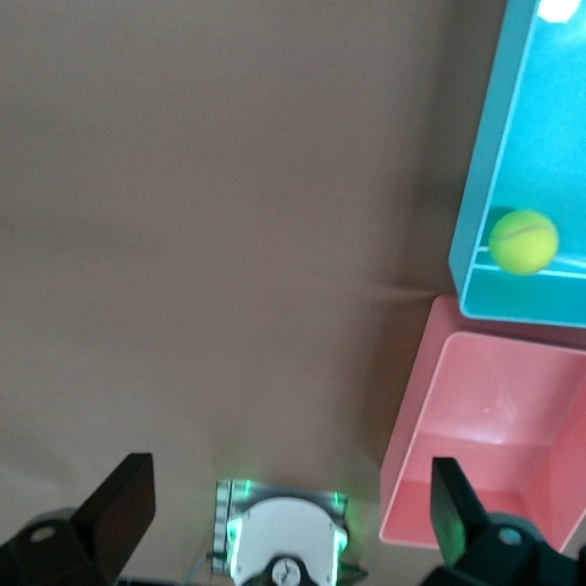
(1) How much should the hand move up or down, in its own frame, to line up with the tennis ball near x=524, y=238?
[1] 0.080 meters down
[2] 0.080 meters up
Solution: 2
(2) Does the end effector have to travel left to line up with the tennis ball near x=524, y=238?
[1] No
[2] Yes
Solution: 1
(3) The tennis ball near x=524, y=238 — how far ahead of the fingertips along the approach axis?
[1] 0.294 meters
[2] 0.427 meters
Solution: 1
